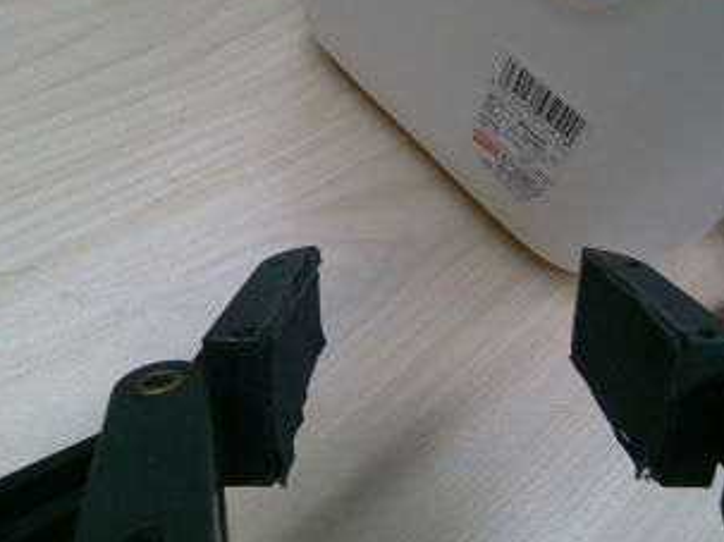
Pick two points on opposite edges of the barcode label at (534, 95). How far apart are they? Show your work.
Physical span ≈ 2.3 cm
Endpoints: (505, 69), (576, 133)
Apparent span = √((576 − 505)² + (133 − 69)²) = 96 px
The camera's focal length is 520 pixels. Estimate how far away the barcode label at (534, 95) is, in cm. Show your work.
Distance from the camera = focal length × physical span ÷ apparent span = 520 × 2.3 ÷ 96 = 12.5 cm
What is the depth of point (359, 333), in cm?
15.1
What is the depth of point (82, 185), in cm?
16.2
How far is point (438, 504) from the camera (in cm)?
13.2
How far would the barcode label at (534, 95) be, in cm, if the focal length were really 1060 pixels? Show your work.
Distance from the camera = focal length × physical span ÷ apparent span = 1060 × 2.3 ÷ 96 = 25.4 cm
